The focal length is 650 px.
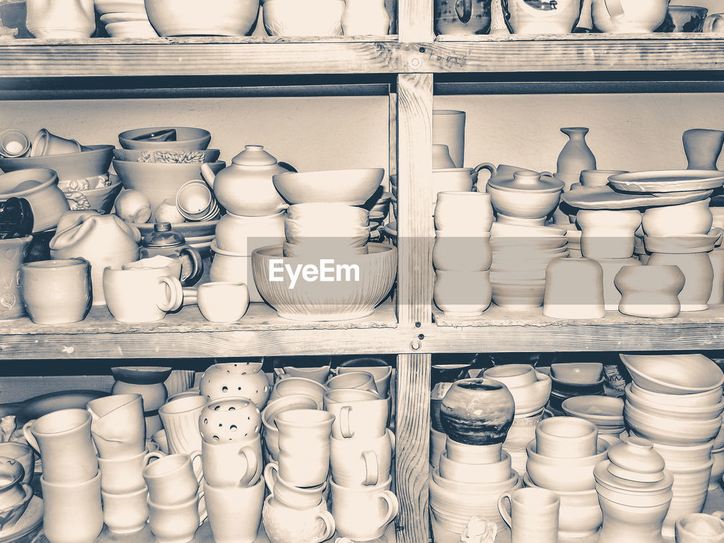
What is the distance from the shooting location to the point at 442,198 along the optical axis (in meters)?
1.35

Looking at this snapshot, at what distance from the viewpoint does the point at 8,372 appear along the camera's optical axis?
6.29ft

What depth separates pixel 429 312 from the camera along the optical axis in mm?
1353

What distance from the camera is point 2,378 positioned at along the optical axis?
1928 millimetres

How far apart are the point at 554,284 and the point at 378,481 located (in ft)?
1.86

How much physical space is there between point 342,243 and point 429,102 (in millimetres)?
336

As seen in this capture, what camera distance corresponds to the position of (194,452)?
4.89 ft

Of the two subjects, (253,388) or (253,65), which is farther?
(253,388)

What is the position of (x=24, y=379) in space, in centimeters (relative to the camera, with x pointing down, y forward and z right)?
(32, 193, -99)

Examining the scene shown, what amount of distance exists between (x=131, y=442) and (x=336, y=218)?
66 centimetres

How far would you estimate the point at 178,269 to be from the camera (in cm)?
149

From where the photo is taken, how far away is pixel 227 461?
4.53 ft

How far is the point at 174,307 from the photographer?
1.39m

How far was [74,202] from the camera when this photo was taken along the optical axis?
1586 mm

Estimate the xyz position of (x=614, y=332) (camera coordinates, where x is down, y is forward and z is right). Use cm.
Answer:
(13, 134, 53)

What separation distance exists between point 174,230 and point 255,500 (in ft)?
2.14

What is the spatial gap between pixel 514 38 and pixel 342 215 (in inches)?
19.3

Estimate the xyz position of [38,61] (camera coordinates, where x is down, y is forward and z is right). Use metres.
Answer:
(-0.41, 1.28, -0.63)

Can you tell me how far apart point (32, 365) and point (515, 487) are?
1398 mm
